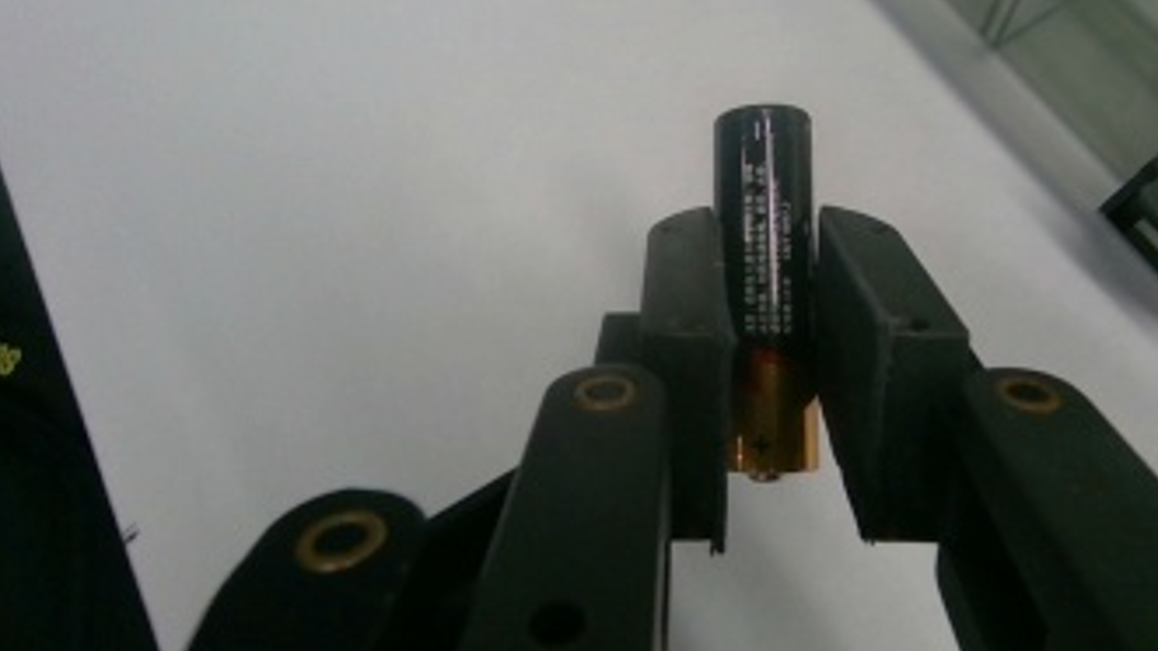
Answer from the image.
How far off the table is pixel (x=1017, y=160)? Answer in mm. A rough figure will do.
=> 0
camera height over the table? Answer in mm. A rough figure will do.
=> 160
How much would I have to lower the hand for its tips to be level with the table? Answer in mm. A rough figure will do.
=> 52
